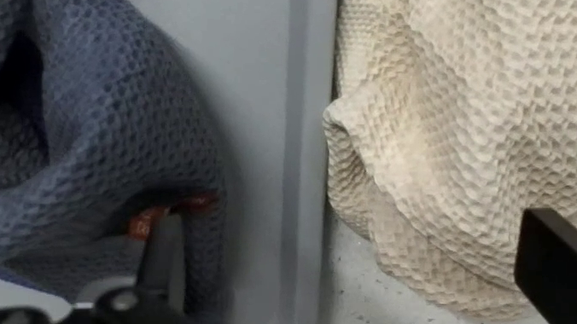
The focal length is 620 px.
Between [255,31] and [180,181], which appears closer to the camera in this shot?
[180,181]

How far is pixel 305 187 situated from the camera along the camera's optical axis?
285 mm

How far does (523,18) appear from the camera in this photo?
21.6 centimetres

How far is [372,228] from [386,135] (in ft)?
0.128

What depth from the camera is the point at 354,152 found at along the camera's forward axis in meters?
0.272

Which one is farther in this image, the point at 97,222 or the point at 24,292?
the point at 24,292

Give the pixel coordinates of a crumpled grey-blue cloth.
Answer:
(125, 95)

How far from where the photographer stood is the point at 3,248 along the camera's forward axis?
7.65 inches

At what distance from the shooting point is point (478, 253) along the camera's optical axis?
22.6 centimetres

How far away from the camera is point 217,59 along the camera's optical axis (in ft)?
0.937

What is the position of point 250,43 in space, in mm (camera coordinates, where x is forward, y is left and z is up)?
(282, 18, 54)

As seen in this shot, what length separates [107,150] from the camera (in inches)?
7.91

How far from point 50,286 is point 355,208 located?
14.1cm

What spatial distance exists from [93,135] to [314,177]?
0.115 m

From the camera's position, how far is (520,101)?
21.3 cm

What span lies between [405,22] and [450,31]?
2.2 centimetres

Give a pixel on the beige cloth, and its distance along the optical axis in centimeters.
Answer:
(544, 88), 21.3 centimeters

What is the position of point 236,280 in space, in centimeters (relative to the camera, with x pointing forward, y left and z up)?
(32.0, 2.7, -6.1)
